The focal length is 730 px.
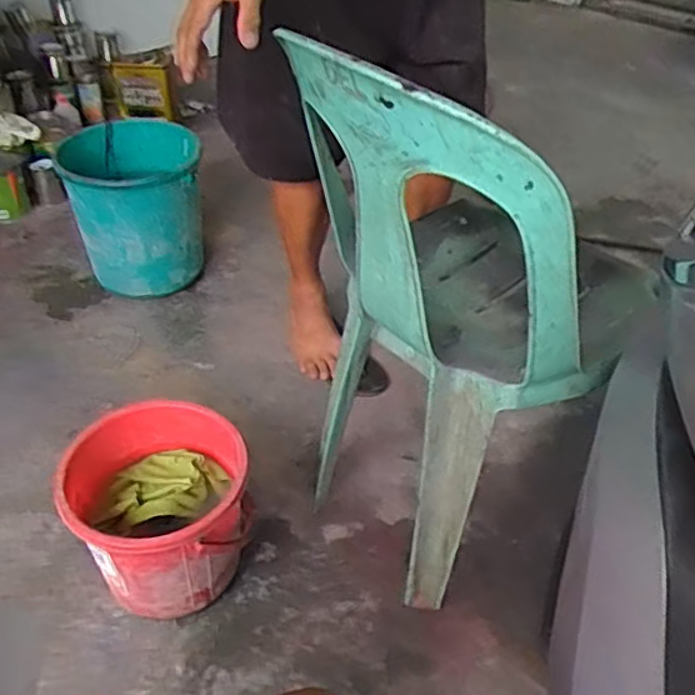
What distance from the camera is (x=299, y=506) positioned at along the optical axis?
120.1cm

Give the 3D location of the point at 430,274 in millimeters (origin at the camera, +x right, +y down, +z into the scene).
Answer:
(117, -103, 1034)

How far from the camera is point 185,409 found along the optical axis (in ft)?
3.461

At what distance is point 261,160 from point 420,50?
0.312 m

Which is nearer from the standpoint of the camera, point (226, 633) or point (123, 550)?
point (123, 550)

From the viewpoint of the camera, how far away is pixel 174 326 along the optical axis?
61.09 inches

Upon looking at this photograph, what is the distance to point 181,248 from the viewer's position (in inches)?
61.04

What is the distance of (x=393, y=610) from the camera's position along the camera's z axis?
105.9 centimetres

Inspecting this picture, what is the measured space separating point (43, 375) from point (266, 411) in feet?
1.496

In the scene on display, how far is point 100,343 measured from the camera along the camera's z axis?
149.7cm

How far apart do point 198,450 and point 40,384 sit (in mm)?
527

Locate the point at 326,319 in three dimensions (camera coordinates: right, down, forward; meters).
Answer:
(-0.041, -0.056, 1.474)

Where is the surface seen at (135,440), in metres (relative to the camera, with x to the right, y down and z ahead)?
(-0.307, 0.135, 1.064)

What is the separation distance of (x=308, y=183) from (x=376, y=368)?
14.84 inches

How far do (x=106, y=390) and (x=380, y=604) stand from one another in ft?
2.251

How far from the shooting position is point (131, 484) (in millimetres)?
1049

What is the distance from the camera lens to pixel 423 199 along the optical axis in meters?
1.191

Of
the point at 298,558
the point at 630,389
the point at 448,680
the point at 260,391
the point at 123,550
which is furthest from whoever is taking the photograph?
the point at 260,391

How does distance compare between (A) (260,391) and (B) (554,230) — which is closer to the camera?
(B) (554,230)

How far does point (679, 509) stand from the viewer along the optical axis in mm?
476

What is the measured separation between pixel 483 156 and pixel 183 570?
25.65 inches

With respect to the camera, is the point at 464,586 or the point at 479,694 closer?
the point at 479,694

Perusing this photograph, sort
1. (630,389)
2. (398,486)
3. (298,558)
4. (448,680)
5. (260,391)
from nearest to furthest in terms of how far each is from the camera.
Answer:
(630,389)
(448,680)
(298,558)
(398,486)
(260,391)
